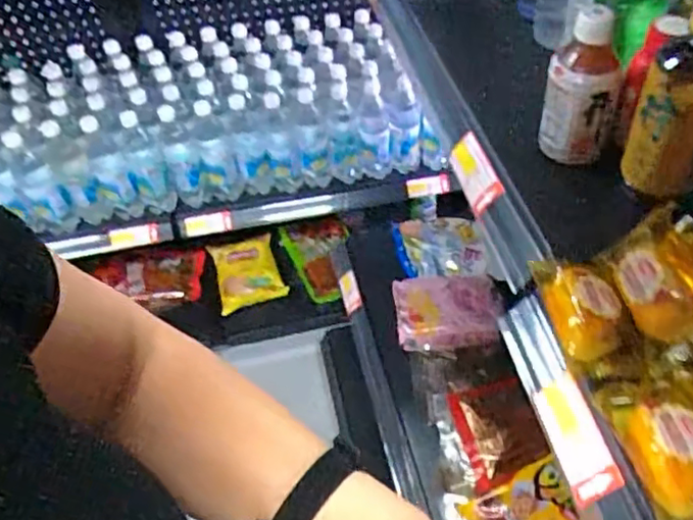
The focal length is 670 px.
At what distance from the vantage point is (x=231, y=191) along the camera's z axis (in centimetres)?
163.0

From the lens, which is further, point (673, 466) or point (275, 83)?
point (275, 83)

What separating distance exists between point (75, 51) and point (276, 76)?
0.458 m

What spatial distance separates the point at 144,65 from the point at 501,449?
4.009ft

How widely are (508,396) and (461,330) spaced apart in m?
0.198

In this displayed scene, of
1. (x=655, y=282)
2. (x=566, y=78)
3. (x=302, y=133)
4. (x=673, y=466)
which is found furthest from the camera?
(x=302, y=133)

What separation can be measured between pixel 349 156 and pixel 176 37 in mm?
492

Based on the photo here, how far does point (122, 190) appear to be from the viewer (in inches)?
60.98

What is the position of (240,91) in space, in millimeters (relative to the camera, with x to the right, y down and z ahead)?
(-224, -367, 1565)

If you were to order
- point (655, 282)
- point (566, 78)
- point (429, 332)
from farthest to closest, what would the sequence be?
point (429, 332)
point (566, 78)
point (655, 282)

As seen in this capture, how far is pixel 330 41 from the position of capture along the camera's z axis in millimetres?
1791

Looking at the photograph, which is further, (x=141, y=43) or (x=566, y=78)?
(x=141, y=43)

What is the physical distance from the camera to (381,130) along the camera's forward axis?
155.9 centimetres

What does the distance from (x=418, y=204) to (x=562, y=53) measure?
1149mm

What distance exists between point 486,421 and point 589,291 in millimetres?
610

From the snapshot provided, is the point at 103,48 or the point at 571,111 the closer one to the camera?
the point at 571,111

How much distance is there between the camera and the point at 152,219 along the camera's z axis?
1.574 m

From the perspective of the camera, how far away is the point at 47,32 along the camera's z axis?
1647 mm

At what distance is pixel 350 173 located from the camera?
165.0 centimetres

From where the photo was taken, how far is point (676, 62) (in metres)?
0.499

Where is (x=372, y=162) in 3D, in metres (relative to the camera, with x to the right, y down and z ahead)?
(0.067, -0.228, 1.622)

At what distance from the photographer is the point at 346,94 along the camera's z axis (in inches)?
62.43

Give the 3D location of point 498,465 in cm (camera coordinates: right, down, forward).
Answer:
(24.1, 32.7, 101.6)
